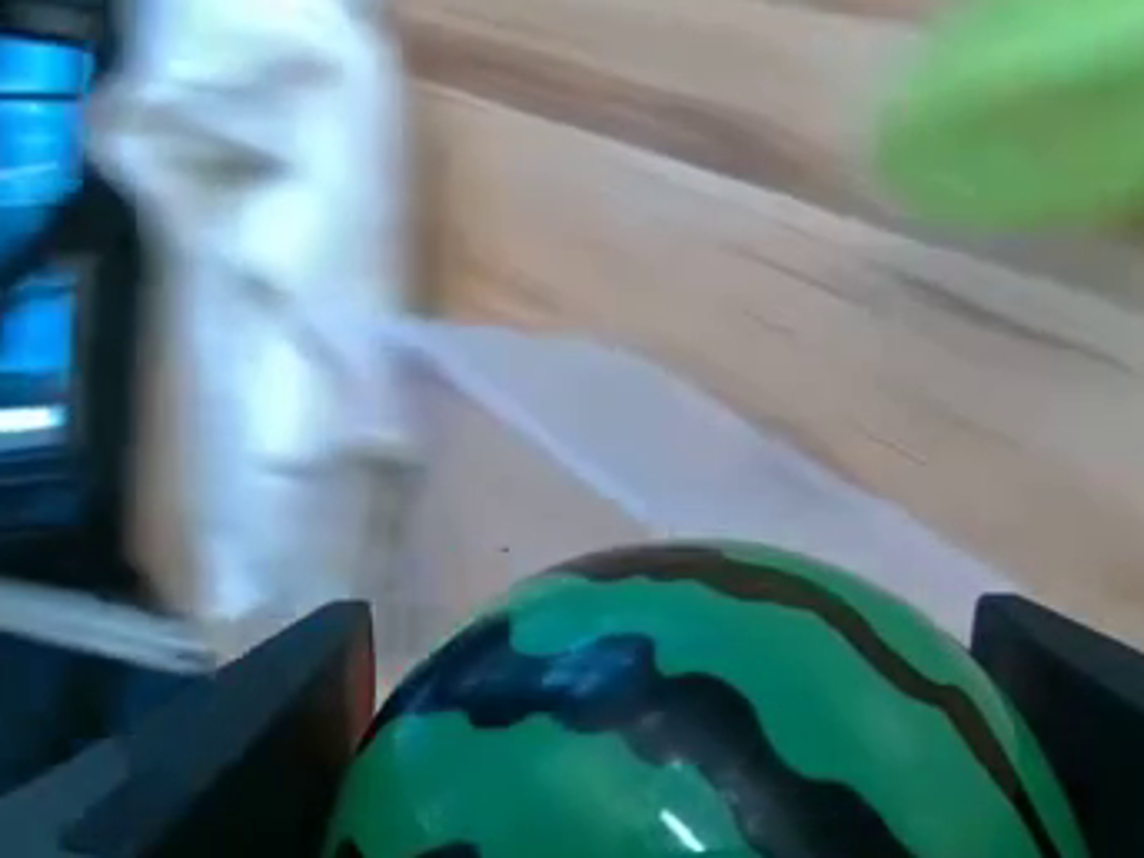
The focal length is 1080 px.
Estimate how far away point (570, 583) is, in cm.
8.2
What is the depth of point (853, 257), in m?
0.26
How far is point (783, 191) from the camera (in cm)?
27.1
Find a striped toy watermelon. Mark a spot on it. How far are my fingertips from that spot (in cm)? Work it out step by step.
Where the fingertips would meet: at (686, 650), depth: about 10.9 cm
Striped toy watermelon: at (706, 836), depth: about 6.5 cm
Forward = object depth - fingertip depth = 6.5 - 10.9 = -4.4 cm
Right of the fingertips: about -0.3 cm
Down from the fingertips: about 0.4 cm
Straight-line distance = sqrt(forward^2 + right^2 + down^2) = sqrt((-4.4)^2 + (-0.3)^2 + 0.4^2) = 4.4 cm
